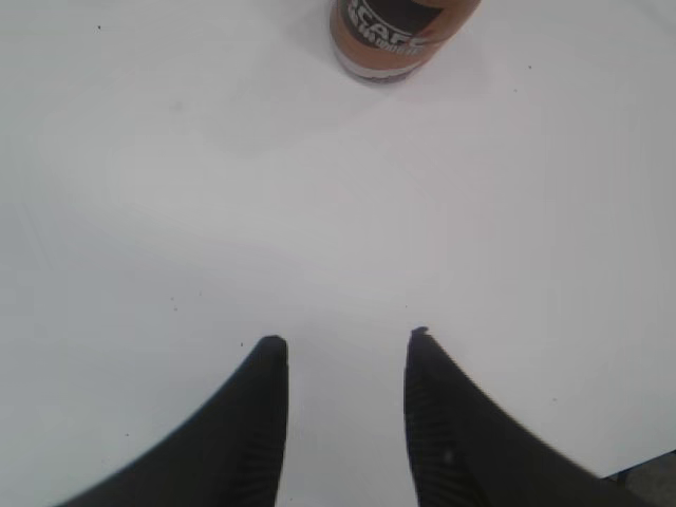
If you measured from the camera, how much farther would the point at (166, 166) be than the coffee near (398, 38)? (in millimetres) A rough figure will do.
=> 40mm
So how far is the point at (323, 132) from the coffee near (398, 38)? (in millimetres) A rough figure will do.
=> 69mm
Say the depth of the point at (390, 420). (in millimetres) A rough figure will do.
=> 277mm
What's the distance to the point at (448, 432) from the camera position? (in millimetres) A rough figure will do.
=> 82mm
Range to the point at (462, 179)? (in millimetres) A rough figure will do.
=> 285mm
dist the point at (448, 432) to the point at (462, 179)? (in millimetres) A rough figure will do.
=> 218mm
